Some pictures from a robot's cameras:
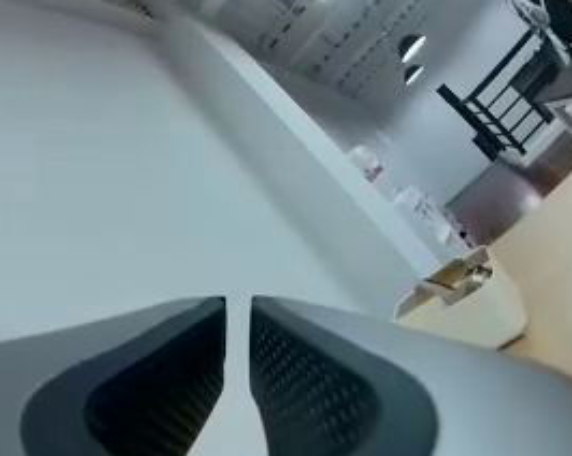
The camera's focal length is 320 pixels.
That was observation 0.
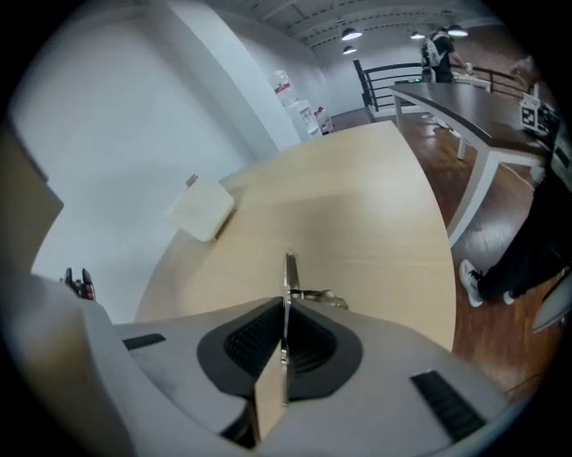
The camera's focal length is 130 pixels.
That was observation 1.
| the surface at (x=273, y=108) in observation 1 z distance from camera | 36.0 inches |
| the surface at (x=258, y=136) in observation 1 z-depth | 38.9 inches |
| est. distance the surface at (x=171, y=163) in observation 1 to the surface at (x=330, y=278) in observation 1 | 38.8 inches |
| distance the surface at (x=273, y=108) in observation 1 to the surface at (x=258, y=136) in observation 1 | 11.1 inches |
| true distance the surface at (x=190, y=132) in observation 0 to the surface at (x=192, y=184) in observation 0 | 11.1 inches |
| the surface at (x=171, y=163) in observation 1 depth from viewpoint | 24.2 inches |
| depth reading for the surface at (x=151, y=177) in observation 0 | 38.3 inches |
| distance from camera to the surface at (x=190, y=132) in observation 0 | 49.1 inches |
